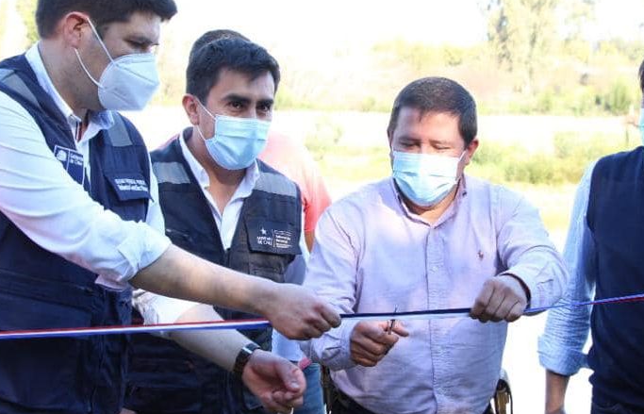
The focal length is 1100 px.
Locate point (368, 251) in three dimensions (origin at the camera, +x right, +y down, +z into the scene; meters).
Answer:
(0.15, 0.14, 3.45)

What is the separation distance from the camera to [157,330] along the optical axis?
10.5ft

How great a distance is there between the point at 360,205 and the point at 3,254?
1251mm

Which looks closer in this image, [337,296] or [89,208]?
[89,208]

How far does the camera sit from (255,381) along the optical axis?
11.1 feet

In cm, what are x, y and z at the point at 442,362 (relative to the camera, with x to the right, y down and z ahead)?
(37, 48, 337)

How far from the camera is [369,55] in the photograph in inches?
1385

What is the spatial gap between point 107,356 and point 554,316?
1.92m

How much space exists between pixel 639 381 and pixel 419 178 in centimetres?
105

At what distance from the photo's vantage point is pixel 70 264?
2.80 meters

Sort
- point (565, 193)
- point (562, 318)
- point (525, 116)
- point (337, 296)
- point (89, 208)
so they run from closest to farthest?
1. point (89, 208)
2. point (337, 296)
3. point (562, 318)
4. point (565, 193)
5. point (525, 116)

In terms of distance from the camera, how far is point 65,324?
9.00ft

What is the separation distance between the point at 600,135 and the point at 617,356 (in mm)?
22422

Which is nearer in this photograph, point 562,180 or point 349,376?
point 349,376

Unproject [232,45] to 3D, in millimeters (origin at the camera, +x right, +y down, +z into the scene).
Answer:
(-348, -626, 4265)

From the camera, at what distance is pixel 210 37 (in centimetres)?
505

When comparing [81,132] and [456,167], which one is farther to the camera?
[456,167]

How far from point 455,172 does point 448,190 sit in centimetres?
6

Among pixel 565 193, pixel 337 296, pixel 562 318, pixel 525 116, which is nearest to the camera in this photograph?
pixel 337 296

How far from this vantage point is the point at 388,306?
3.41 meters

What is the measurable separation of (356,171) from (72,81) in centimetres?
1907

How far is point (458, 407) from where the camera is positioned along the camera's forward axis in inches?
132

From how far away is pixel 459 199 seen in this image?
3.57 m
